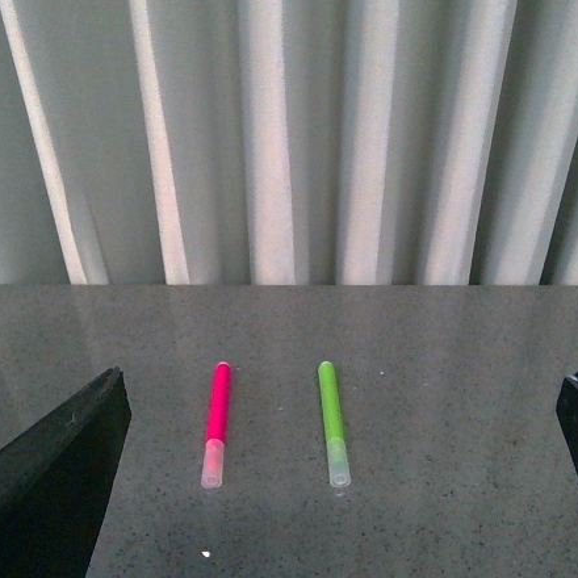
1. what sideways move puts the gripper in line with the lime green marker? Round it. Say it as you would aloud.
right: one inch
2. how to center the jaws on the pink pen? left or right, up or down, how much
Round it. Say it as you would aloud.
left: three inches and down: ten inches
3. Relative to the claw's center line in the wrist camera, how far up or down is the lime green marker? Round it. Say it as you would aloud.
down: ten inches
4. how far forward along the gripper's axis is the pink pen relative to the finger tips
Round it. Say it as you would aloud.
ten inches
